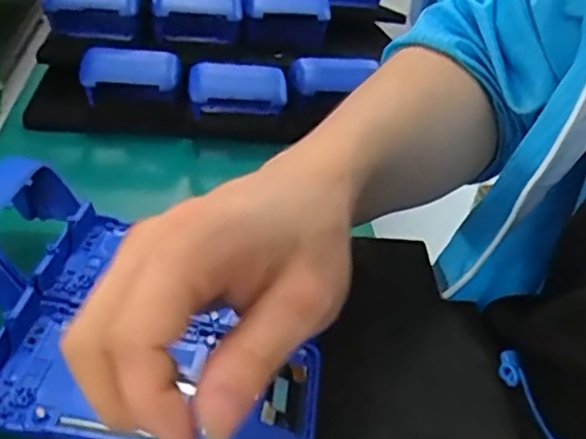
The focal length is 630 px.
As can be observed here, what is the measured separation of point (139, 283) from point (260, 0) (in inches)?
17.90

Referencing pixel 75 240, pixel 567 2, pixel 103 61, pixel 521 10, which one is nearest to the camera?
pixel 567 2

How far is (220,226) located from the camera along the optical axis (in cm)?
20.7

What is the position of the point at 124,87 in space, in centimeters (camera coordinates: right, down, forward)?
(-14.1, -11.0, 52.8)

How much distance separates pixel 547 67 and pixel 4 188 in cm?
31.5

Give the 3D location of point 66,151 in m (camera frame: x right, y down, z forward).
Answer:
(-0.187, -0.056, 0.518)

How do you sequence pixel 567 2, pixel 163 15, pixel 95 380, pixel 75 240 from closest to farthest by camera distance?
pixel 95 380
pixel 567 2
pixel 75 240
pixel 163 15

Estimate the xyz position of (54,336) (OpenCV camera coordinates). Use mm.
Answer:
(-131, 64, 338)

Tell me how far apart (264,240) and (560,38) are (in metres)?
0.21

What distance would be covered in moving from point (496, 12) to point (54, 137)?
1.186ft

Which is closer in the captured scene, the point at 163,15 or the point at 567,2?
the point at 567,2

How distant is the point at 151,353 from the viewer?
0.19 m

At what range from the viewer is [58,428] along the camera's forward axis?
28.6 cm

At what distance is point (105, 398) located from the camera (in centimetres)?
20.5

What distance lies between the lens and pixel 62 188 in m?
0.42

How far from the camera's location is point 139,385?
0.19 meters

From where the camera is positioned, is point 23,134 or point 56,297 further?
point 23,134

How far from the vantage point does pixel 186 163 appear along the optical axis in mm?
539

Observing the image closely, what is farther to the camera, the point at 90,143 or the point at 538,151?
the point at 90,143

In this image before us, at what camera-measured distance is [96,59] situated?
20.22 inches

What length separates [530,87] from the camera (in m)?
0.36

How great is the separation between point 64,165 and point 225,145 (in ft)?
0.45

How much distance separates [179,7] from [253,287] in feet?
1.37
